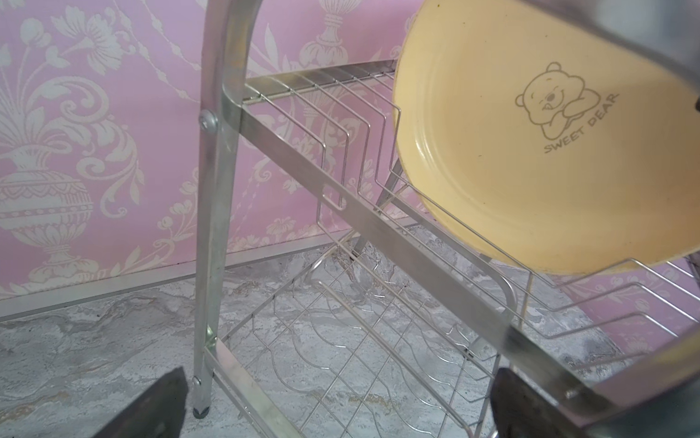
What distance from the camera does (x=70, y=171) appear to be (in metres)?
0.301

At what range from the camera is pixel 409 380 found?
1.469ft

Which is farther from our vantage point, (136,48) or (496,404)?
(136,48)

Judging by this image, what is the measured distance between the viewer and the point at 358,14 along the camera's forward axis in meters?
0.344

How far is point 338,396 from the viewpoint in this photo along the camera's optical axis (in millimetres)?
397

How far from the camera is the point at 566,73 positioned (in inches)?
7.56

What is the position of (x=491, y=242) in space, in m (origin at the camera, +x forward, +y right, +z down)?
(0.232, 0.102, 0.016)

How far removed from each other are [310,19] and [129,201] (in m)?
0.281

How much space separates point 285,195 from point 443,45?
1.056 feet

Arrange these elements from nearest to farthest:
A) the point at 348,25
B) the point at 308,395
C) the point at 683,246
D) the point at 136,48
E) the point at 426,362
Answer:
the point at 683,246 < the point at 136,48 < the point at 348,25 < the point at 308,395 < the point at 426,362

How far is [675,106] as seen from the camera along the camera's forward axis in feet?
0.562

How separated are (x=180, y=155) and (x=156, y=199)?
64mm

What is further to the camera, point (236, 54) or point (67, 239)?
point (67, 239)

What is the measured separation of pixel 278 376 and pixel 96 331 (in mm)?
212

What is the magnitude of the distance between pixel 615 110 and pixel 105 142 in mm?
413

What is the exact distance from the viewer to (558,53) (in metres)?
0.191

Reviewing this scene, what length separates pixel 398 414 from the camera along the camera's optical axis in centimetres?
41.0

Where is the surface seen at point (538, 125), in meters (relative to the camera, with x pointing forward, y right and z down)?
(0.207, 0.122, -0.057)

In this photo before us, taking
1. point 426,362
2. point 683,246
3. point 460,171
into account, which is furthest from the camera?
point 426,362

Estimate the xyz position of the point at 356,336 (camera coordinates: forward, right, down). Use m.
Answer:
(0.464, 0.008, 0.158)

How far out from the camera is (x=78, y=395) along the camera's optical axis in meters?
0.308

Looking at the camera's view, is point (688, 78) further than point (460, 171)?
No
